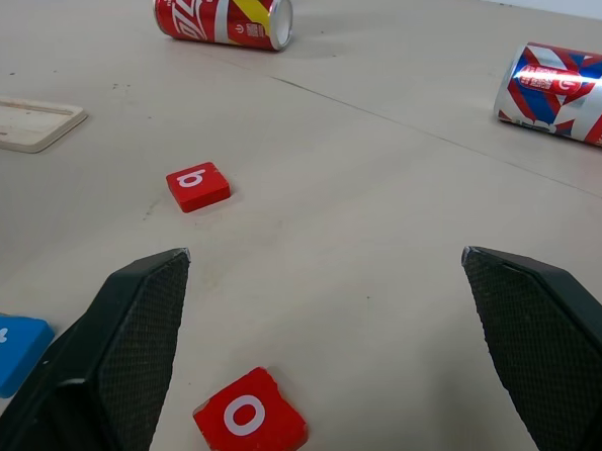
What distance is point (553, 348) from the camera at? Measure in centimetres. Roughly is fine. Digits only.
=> 7
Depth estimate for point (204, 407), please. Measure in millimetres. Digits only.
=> 134
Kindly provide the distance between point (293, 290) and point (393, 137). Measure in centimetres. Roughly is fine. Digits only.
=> 15
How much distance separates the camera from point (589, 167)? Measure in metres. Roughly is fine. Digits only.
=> 0.25
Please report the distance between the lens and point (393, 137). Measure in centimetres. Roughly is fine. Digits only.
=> 27
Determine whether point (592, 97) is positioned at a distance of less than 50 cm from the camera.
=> Yes.
